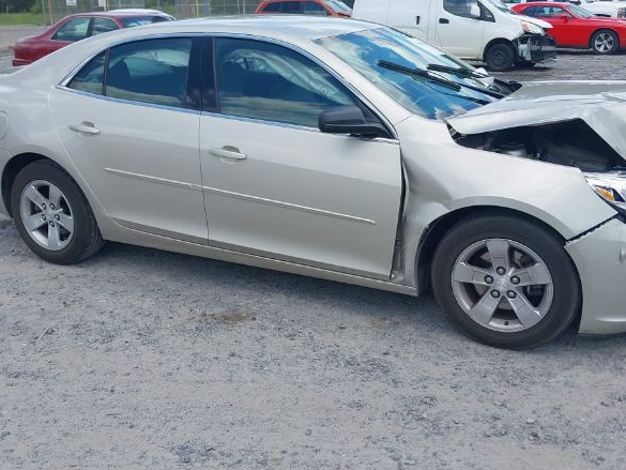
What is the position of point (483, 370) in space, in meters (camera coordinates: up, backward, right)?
(-0.66, -3.86, 0.83)

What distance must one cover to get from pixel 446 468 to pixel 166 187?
2457 mm

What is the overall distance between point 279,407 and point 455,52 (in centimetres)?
1512

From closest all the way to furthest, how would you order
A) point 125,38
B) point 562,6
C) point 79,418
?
point 79,418 → point 125,38 → point 562,6

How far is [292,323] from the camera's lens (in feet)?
14.6

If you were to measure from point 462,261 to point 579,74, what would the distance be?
1430cm

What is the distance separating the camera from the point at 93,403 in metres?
3.66

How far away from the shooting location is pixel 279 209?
4.38 m

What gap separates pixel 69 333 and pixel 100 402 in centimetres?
84

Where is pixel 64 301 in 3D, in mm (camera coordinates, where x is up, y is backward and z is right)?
(-402, -4820, -1511)

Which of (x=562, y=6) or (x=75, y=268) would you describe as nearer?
(x=75, y=268)

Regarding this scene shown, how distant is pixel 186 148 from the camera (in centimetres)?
461

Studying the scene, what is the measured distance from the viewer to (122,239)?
510 cm

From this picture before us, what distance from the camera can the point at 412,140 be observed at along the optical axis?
13.3ft

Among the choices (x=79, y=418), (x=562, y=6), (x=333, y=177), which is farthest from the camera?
(x=562, y=6)

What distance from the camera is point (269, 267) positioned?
4.61m

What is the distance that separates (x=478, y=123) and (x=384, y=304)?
4.11 ft

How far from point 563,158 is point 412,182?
0.83 m

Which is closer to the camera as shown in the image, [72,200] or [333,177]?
[333,177]

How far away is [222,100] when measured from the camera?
459 centimetres

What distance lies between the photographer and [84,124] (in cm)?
499

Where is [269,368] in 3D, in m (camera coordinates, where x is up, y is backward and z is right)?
(-0.66, -3.94, -0.22)
